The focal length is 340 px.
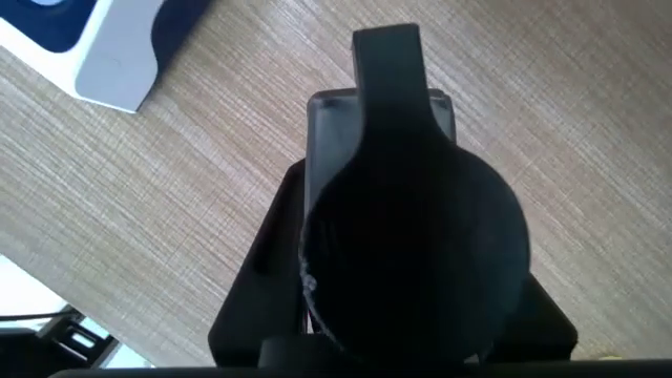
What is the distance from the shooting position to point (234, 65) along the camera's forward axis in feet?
0.600

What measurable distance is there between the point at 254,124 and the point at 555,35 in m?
0.169

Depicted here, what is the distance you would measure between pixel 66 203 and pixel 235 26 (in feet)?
0.446

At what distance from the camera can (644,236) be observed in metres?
0.190

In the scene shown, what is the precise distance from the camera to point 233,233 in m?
0.191

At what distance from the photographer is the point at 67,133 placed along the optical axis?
18.6cm

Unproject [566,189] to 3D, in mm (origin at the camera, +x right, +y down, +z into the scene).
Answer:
(129, 1, 188)

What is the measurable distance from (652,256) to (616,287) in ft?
0.085

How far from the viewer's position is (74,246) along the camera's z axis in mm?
192

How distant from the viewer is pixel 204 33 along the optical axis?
18.1 centimetres

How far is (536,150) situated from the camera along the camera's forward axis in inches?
7.34

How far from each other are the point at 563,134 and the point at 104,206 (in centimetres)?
25.7

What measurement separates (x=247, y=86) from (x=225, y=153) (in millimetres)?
38

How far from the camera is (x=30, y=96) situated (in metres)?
0.185

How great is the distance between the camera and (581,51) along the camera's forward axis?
0.183m

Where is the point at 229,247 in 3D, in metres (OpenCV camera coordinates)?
(-0.059, 0.034, 0.191)

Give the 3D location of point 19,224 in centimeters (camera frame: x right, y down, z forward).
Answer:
(-17.8, 2.1, 19.1)

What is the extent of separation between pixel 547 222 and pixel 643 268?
0.205 ft
